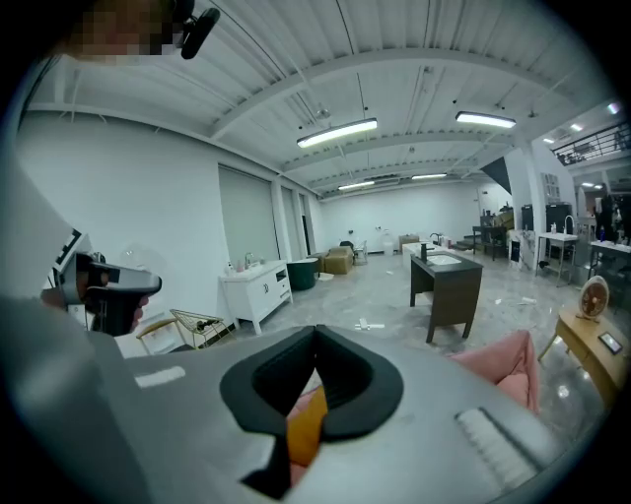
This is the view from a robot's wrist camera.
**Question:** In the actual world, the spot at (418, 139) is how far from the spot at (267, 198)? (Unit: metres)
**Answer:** 3.505 m

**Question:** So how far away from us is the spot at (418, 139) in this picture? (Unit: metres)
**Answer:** 2.164 m

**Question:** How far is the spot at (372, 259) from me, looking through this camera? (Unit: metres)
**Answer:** 5.180 m

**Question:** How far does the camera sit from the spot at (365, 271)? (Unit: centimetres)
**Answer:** 393.5 cm

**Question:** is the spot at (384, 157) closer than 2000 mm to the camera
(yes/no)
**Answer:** no

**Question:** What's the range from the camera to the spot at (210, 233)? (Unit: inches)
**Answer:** 69.3 in

